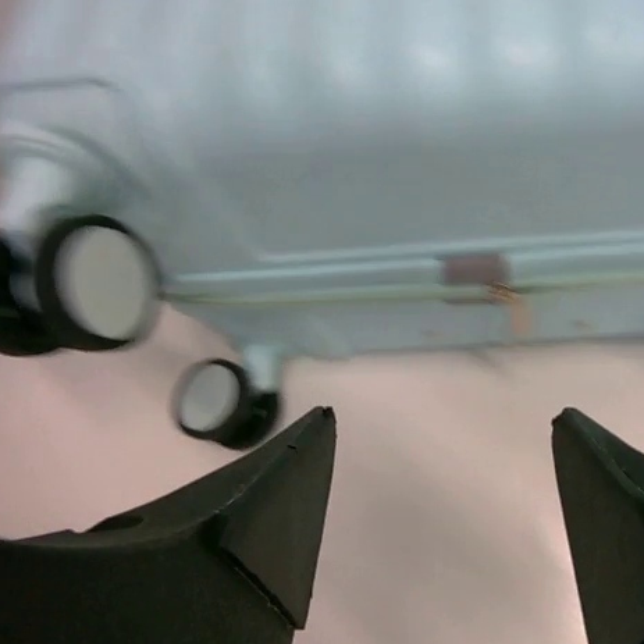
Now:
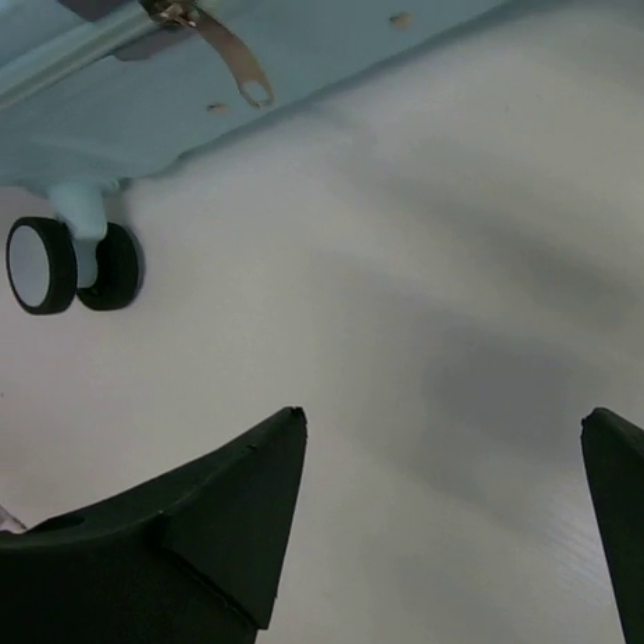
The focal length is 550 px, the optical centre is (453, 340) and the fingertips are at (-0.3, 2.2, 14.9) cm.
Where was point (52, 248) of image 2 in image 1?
[240, 387]
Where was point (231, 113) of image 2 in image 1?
[433, 338]
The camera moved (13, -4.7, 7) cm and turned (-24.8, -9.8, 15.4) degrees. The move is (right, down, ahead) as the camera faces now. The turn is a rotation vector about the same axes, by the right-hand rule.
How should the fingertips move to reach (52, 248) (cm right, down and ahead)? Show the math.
Match in image 1: (240, 387)
Lens distortion: small
Corrected for the turn = (240, 387) rotated by (24.8, 9.8, -15.4) degrees = (324, 191)
Disparity in x = 324 - 52 = 272 px
Pixels from centre = 324 - 453 = -129 px
Depth = (focal length × move right - pixels from centre × move ahead) / disparity = (550 × 13 - (-129) × 7) / 272 = (7150 - (-903)) / 272 = 8053 / 272 = 29.6 cm
Right of the camera ≈ -22.0 cm
Down from the camera ≈ -5.1 cm
From the fingertips = (right, down, depth) - fingertips = (-22.0, -5.1, 29.6) - (-0.3, 2.2, 14.9) = (-21.7, -7.3, 14.7) cm
Between the fingers? no
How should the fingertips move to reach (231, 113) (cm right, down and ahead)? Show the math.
Match in image 1: (433, 338)
Lens distortion: small
Corrected for the turn = (433, 338) rotated by (24.8, 9.8, -15.4) degrees = (496, 78)
Disparity in x = 496 - 231 = 265 px
Pixels from centre = 496 - 453 = 43 px
Depth = (focal length × move right - pixels from centre × move ahead) / disparity = (550 × 13 - 43 × 7) / 265 = (7150 - 301) / 265 = 6849 / 265 = 25.8 cm
Right of the camera ≈ -10.6 cm
Down from the camera ≈ -10.8 cm
From the fingertips = (right, down, depth) - fingertips = (-10.6, -10.8, 25.8) - (-0.3, 2.2, 14.9) = (-10.3, -13.0, 10.9) cm
Between the fingers? no
